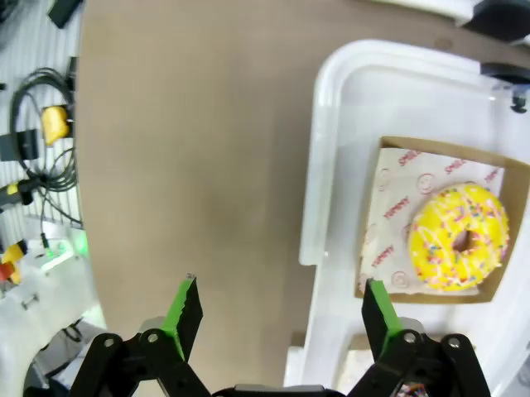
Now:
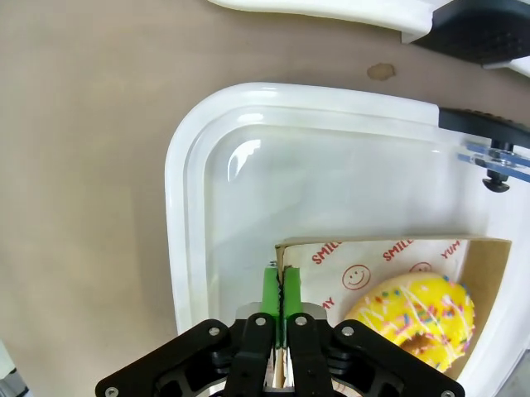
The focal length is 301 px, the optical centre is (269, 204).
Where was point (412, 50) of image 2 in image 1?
[462, 31]
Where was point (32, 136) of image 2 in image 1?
[188, 68]
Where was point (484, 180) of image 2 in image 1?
[511, 107]
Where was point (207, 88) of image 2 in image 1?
[335, 44]
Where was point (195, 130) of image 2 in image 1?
[336, 64]
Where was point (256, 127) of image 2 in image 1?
[371, 68]
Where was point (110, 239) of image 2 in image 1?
[251, 147]
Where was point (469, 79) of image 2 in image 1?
[499, 52]
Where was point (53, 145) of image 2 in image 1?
[209, 75]
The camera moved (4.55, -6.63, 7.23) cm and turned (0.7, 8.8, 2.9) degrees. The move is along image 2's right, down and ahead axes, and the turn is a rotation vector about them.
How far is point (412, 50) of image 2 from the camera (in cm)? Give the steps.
Same point in image 1: (462, 31)
Lens distortion: too large to triangulate
Depth ≈ 13.9 cm
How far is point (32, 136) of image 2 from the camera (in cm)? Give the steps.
Same point in image 1: (188, 68)
Lens distortion: too large to triangulate
Depth ≈ 15.3 cm
